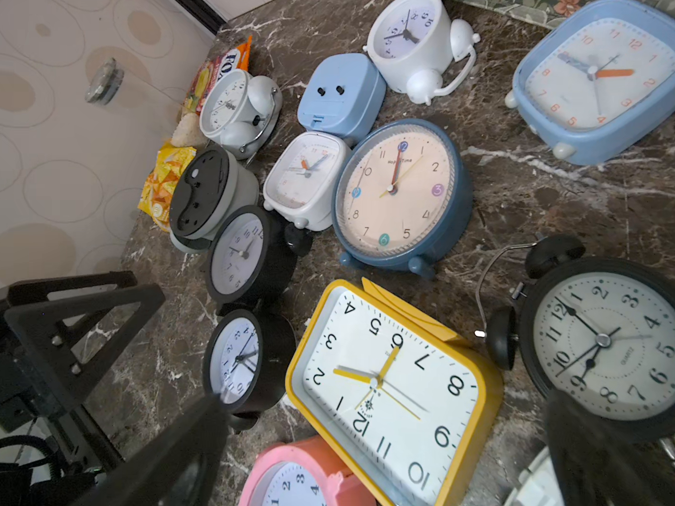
Input: Once the picture is rotated 180 degrees, which would have the smaller top-origin y pixel value, the light blue clock at x=604, y=78 or the yellow square clock at x=393, y=387?
Output: the yellow square clock
Input: For an arm entering from the right edge of the camera's view, which of the light blue clock at x=604, y=78 or the round blue-rimmed clock at x=403, y=193 is first in line?
Output: the light blue clock
Input: If a cursor that belongs on the light blue clock at x=604, y=78 sat on the round blue-rimmed clock at x=403, y=193 instead, which way would it be off, right or left?
Output: left
